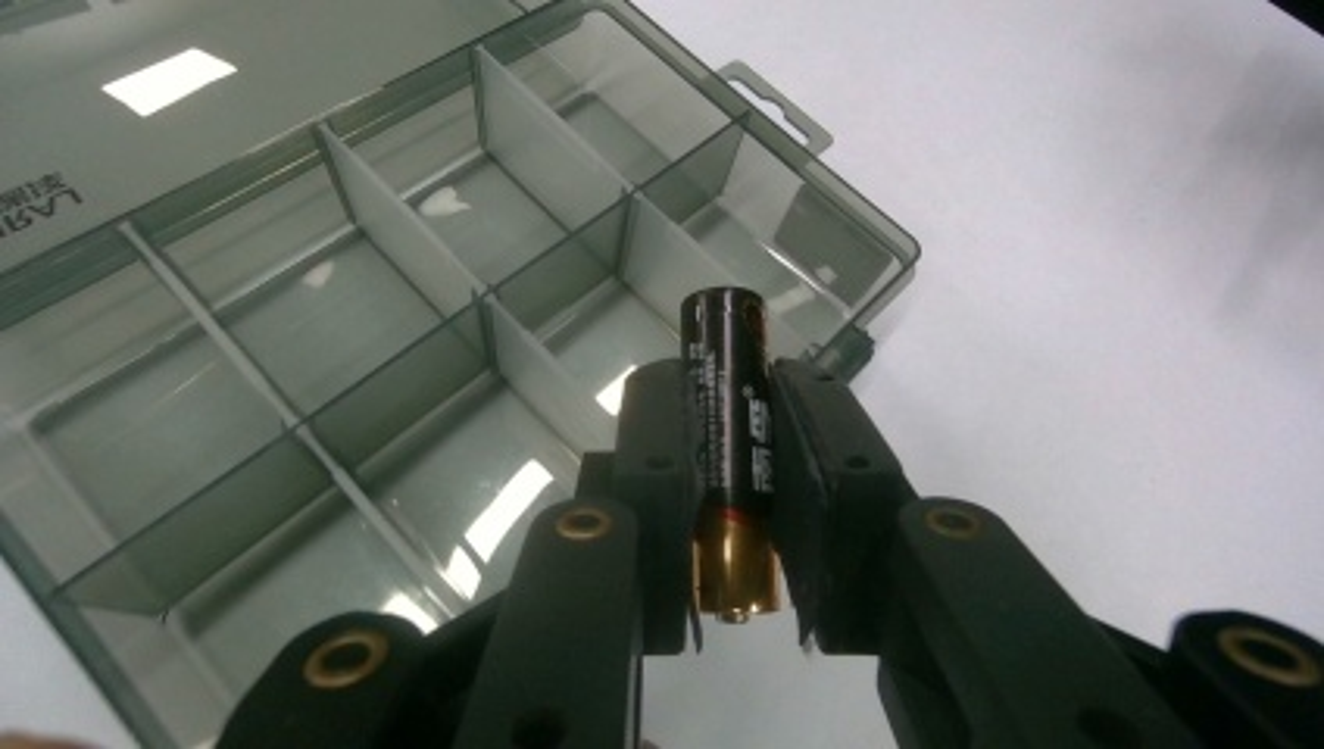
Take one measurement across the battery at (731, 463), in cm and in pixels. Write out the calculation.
Actual span ≈ 5.1 cm
Opposite edges: (721, 288), (740, 621)
Apparent span = √((740 - 721)² + (621 - 288)²) = 334 px
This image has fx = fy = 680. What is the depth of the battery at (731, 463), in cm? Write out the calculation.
Distance = focal length × actual span / apparent span = 680 × 5.1 / 334 = 10.4 cm
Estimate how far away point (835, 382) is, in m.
0.097
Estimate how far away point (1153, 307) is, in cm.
24.8
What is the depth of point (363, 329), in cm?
19.0
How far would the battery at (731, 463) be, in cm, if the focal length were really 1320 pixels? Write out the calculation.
Distance = focal length × actual span / apparent span = 1320 × 5.1 / 334 = 20.2 cm
